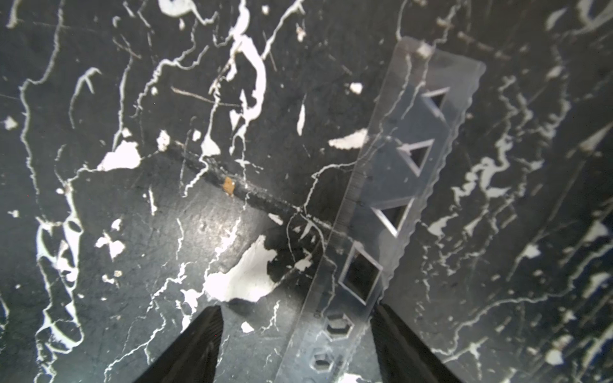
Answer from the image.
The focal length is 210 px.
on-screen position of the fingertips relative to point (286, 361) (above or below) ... above
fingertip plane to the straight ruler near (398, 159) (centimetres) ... 1.8
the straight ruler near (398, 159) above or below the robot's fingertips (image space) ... above
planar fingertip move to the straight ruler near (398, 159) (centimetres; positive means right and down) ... [3.9, -6.2]
